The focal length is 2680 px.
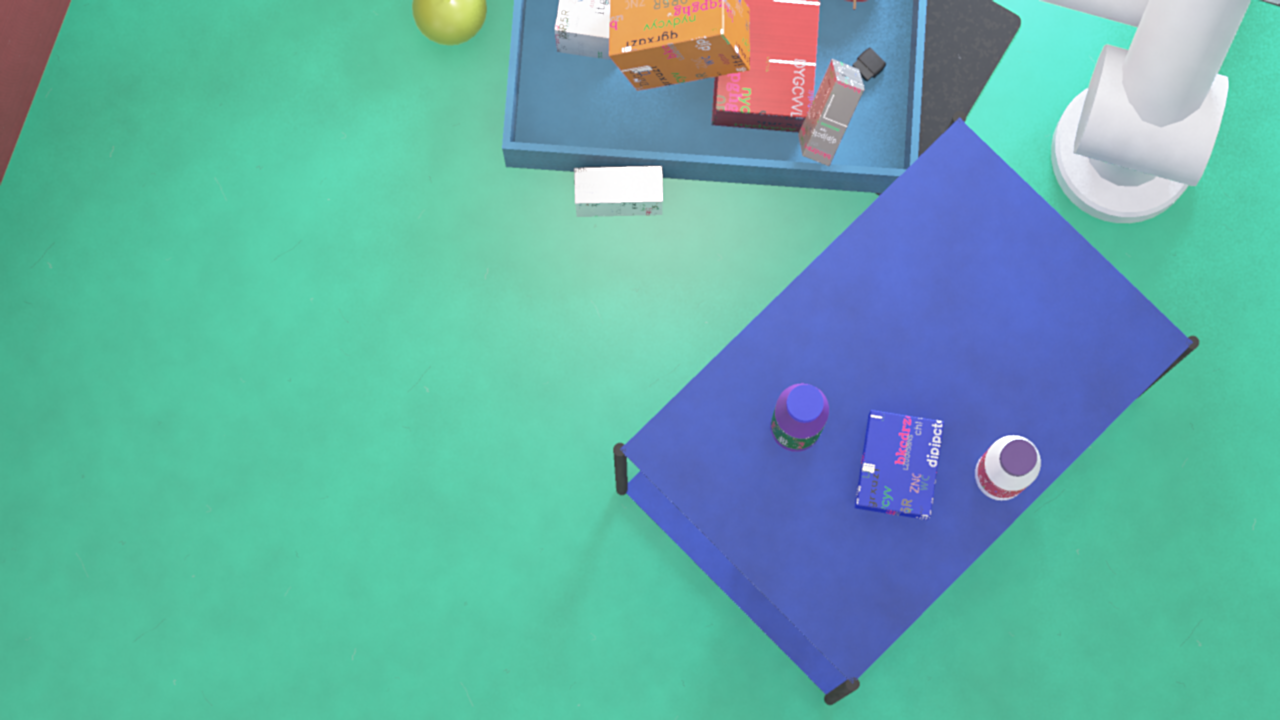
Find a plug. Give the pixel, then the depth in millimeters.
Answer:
(869,64), 2653 millimeters

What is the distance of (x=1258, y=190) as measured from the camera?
2.653m

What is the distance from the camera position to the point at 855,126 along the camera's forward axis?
2.658 meters

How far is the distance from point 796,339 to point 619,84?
44.4cm

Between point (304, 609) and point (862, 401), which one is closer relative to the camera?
point (862, 401)

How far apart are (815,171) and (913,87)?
0.129 metres

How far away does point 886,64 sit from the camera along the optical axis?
8.717 ft

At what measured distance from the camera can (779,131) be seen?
2.657 m

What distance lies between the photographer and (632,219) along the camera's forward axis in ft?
8.686

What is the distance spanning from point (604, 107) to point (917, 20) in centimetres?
32.0

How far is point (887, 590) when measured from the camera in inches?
90.59

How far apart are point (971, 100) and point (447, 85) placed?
522mm

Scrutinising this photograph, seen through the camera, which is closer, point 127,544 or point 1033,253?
point 1033,253

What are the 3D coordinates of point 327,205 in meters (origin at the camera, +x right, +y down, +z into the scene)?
(-0.309, -0.153, 2.650)

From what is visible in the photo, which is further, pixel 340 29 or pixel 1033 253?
pixel 340 29

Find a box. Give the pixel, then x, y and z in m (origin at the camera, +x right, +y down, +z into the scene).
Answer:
(618, 191), at (-0.021, -0.163, 2.589)

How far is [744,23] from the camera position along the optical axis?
8.462ft

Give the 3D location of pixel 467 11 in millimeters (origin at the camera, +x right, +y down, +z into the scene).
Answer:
(-169, -341, 2619)

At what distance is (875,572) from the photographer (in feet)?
7.558
